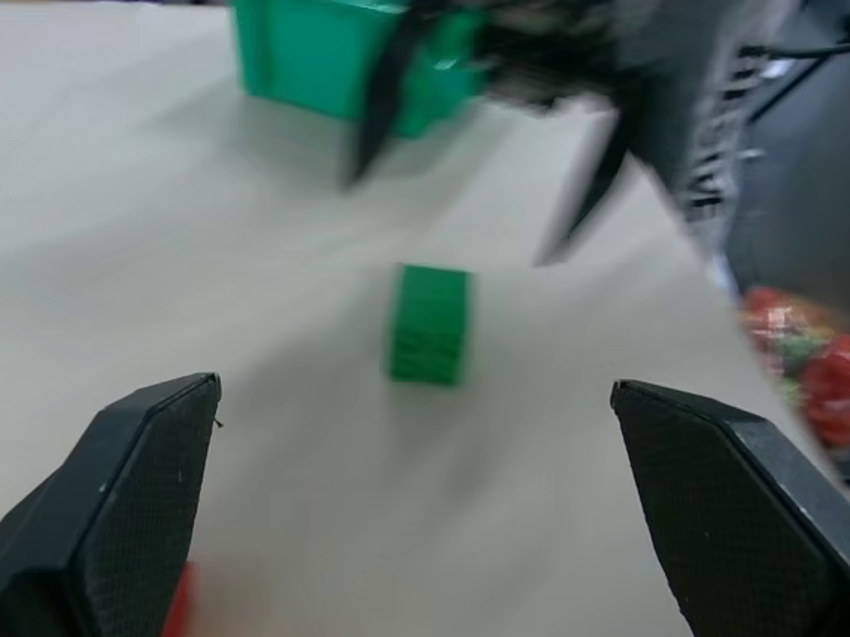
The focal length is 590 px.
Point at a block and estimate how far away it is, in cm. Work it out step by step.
Location: (430, 325)
Edges: (424, 382), (437, 267)
Apparent size = √((437 − 424)² + (382 − 267)²) = 116 px
Physical size ≈ 5.5 cm
Depth = focal length × physical size / apparent size = 590 × 5.5 / 116 = 28.0 cm
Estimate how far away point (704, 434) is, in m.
0.08
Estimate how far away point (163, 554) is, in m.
0.07
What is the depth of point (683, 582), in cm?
7.8
